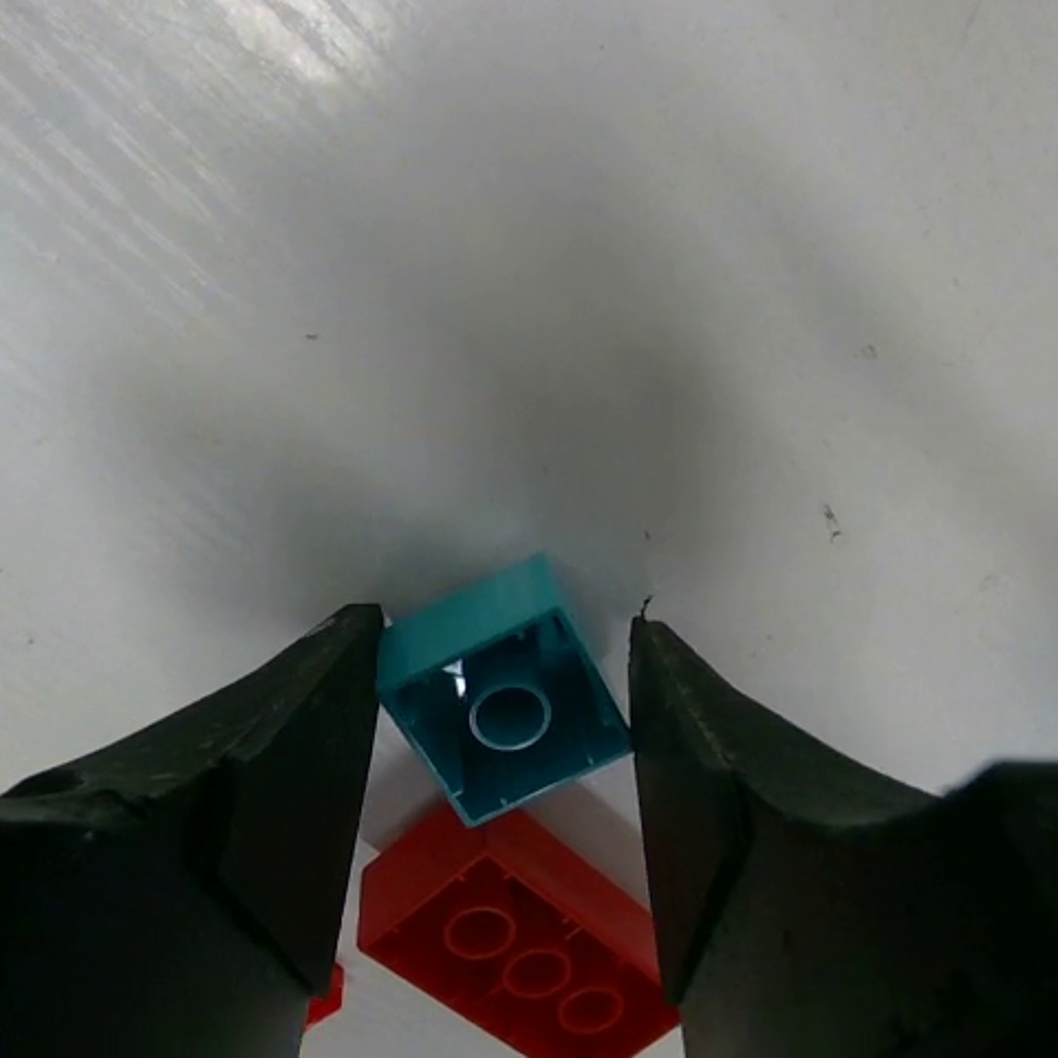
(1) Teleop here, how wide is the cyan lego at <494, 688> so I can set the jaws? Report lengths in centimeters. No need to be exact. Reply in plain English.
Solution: I'd say 3 cm.
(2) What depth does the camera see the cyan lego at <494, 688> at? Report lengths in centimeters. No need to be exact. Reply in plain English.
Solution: Around 13 cm.
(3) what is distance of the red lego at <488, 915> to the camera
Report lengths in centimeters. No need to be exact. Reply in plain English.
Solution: It's roughly 16 cm from the lens.
